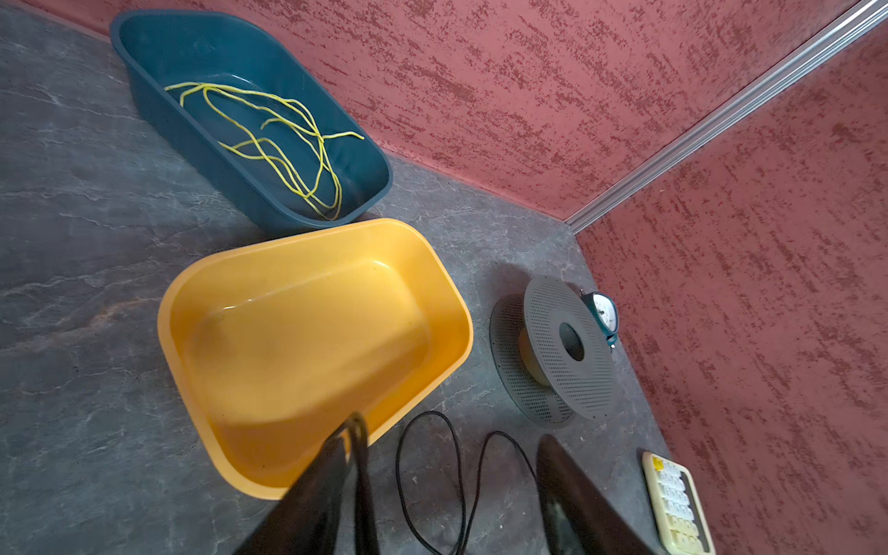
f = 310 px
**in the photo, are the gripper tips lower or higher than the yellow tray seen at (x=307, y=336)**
lower

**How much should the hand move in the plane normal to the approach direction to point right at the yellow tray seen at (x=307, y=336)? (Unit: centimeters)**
left: 12.2cm, down: 9.2cm

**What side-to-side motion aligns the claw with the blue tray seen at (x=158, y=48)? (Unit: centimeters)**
left: 26.3cm

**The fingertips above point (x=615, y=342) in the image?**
no

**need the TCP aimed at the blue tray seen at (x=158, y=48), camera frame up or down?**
up

